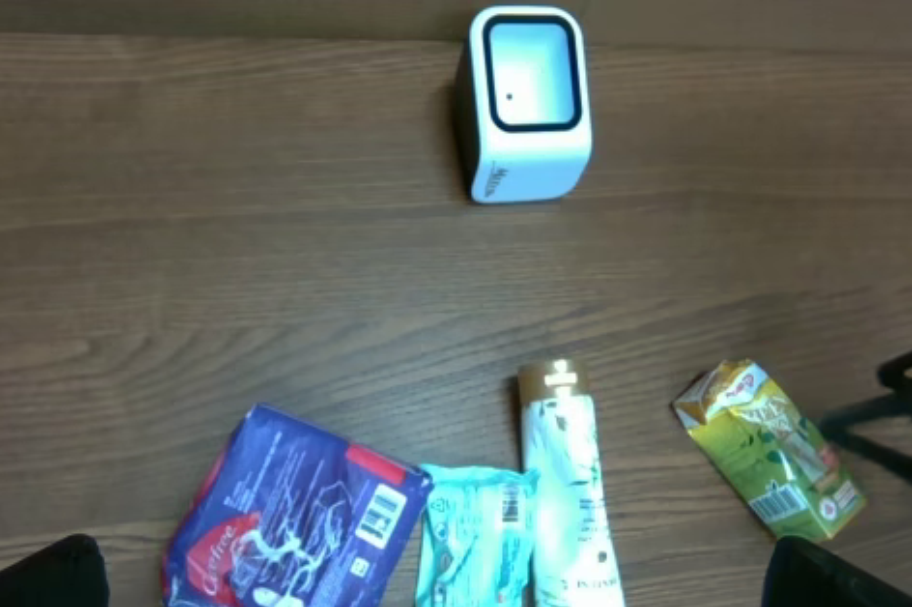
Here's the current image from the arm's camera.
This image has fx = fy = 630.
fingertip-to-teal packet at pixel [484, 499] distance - 32.1cm
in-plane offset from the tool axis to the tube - Right by 9.7cm, down by 23.4cm
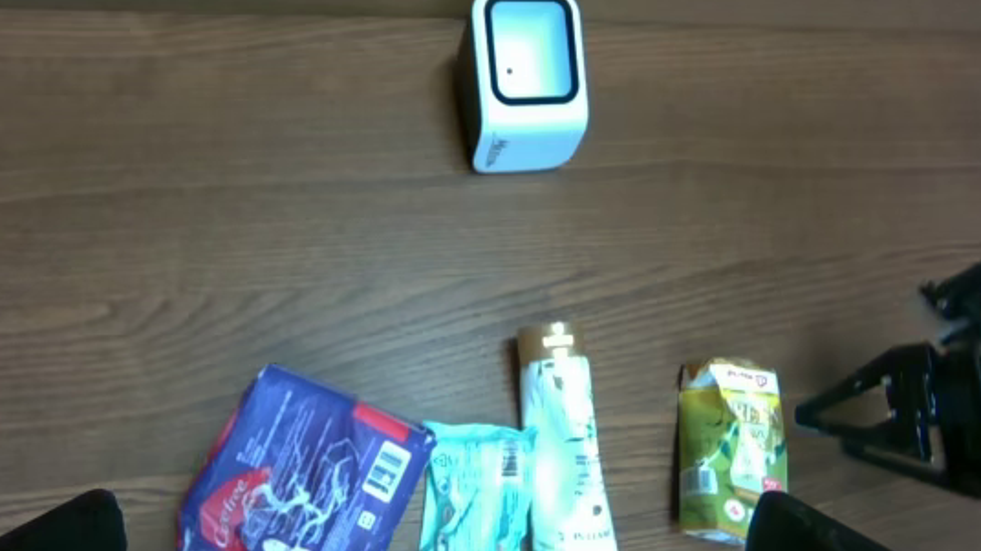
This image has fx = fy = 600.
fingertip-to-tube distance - 33.2cm
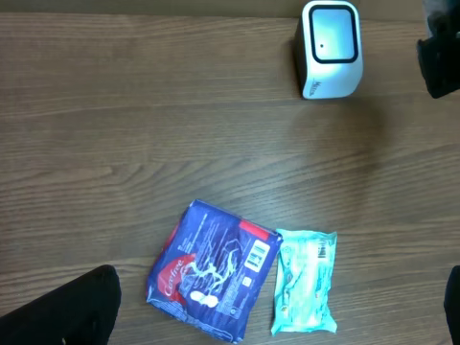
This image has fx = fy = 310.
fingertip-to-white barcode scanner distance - 43.1cm
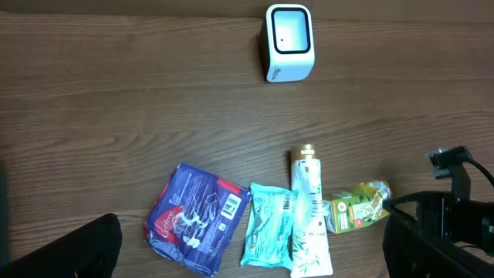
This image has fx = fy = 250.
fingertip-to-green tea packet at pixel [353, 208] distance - 36.2cm
